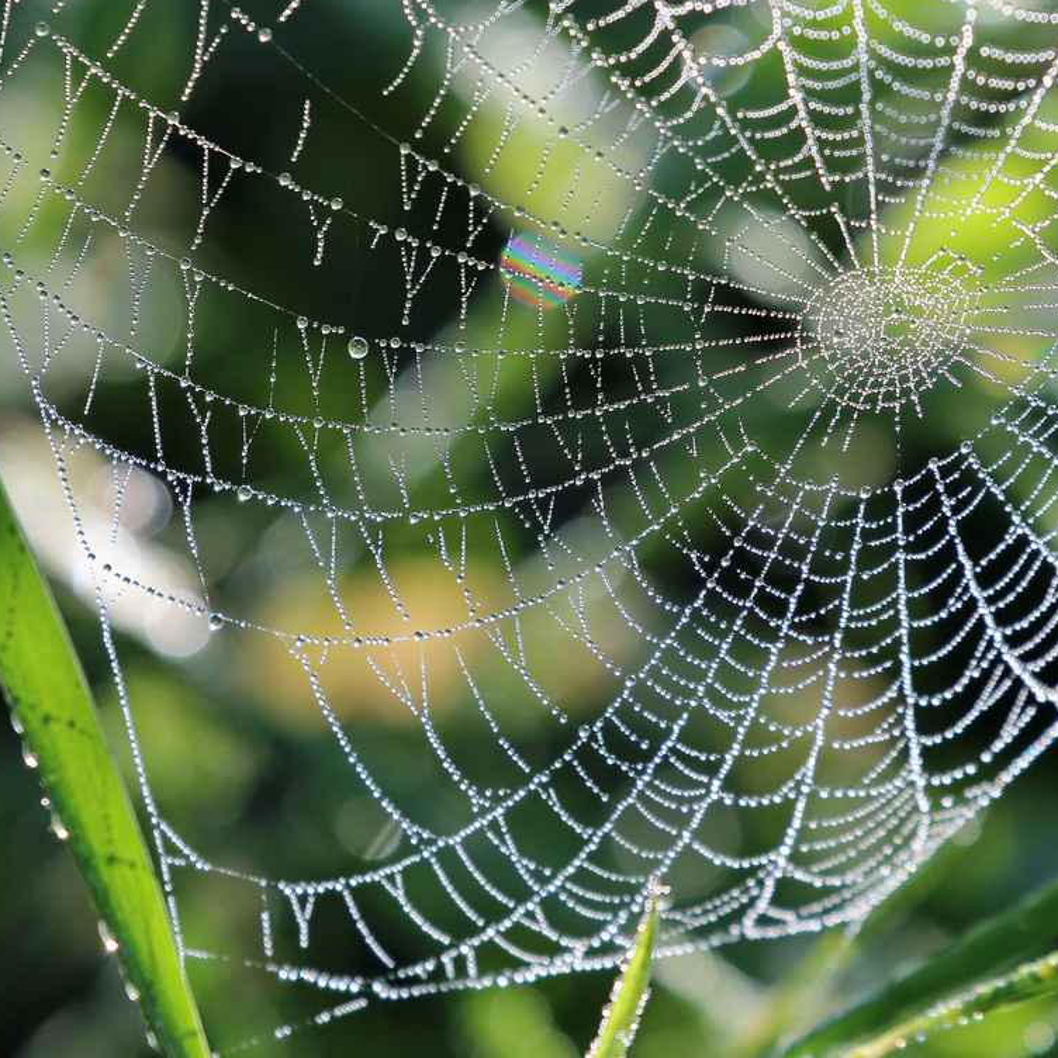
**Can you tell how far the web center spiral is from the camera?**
roughly 237 mm

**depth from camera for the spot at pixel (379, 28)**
roughly 237 mm

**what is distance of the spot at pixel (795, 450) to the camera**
roughly 239 mm

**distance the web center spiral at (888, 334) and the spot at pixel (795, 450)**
roughly 17 mm

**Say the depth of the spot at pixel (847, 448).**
roughly 241 mm

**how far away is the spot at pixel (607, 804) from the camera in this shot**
roughly 231 mm

